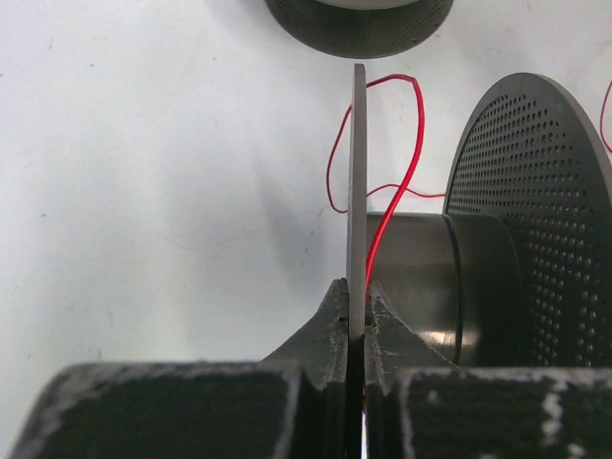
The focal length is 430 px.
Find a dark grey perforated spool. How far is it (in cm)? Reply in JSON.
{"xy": [344, 32], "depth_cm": 39.6}
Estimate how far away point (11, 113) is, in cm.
37.0
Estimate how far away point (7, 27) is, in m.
0.392
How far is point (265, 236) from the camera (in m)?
0.355
